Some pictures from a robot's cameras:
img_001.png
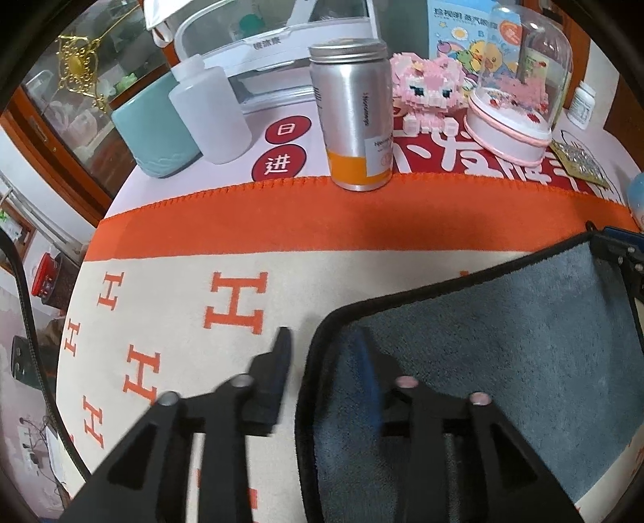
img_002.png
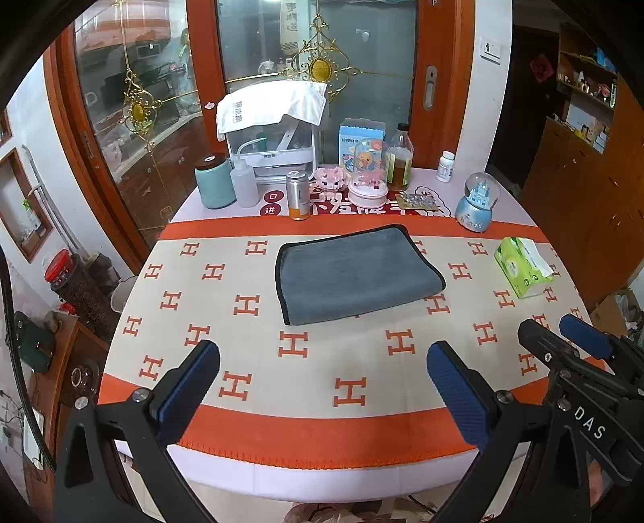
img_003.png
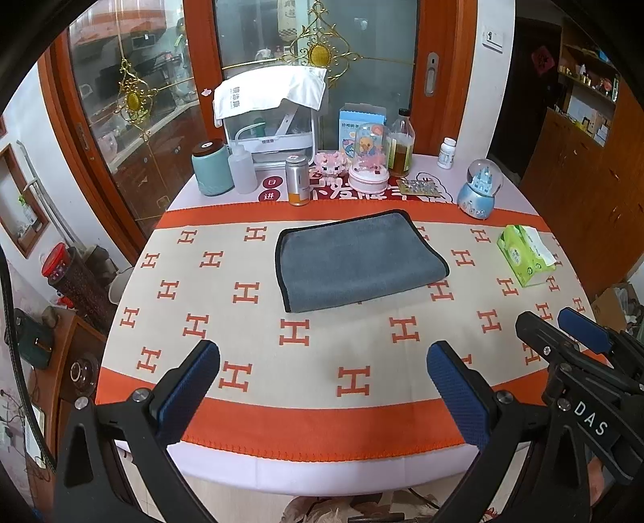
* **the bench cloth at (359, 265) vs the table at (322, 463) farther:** the bench cloth
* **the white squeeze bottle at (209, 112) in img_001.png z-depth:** 189 mm
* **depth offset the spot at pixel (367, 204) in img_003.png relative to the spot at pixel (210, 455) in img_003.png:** 311 mm
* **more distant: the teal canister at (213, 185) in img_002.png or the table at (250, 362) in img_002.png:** the teal canister
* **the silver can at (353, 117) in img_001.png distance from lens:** 132 mm
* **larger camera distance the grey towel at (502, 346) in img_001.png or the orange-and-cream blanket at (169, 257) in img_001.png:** the orange-and-cream blanket
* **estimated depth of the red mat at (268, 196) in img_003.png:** 594 mm
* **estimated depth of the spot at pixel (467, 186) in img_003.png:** 513 mm
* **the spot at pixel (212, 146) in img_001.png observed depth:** 224 mm
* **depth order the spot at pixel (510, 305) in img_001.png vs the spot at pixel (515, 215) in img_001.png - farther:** the spot at pixel (515, 215) in img_001.png
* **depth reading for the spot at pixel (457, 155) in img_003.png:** 750 mm
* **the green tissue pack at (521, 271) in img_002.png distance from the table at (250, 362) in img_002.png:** 556 mm
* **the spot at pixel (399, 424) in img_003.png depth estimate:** 282 mm
